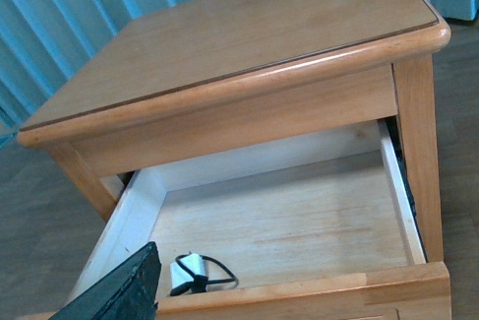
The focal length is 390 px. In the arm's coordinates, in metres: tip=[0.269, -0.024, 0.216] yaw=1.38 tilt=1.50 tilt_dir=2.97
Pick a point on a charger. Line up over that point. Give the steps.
Charger: pixel (190, 272)
Spot straight below the gripper: below the picture
Gap right in the picture: about -0.179 m
Gap up in the picture: about 0.209 m
Picture right, in the arm's axes = (cos(yaw), sin(yaw)) = (cos(1.38), sin(1.38)) = (0.190, 0.982)
Picture up, in the arm's axes = (-sin(yaw), cos(yaw)) = (-0.982, 0.190)
Move = gap right * picture right + gap up * picture up = -0.179 * (0.190, 0.982) + 0.209 * (-0.982, 0.190) = (-0.239, -0.136) m
Target = tip + move = (0.269, -0.024) + (-0.239, -0.136) = (0.030, -0.160) m
Length of the move = sqrt((-0.239)^2 + (-0.136)^2) = 0.275 m
Already lined up (within 0.02 m)? 0.275 >= 0.02, so no
